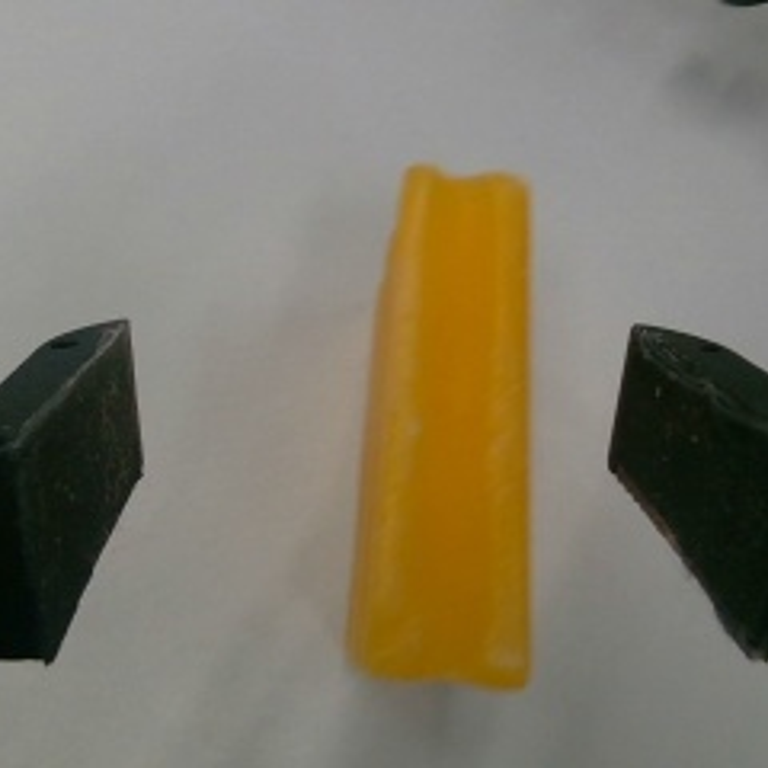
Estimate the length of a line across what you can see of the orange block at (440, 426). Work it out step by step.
Physical size ≈ 10.5 cm
Edges: (440, 174), (440, 676)
Size in the image = 676 - 174 = 502 px
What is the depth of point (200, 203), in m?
0.229
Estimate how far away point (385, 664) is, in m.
0.122
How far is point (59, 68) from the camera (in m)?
0.246
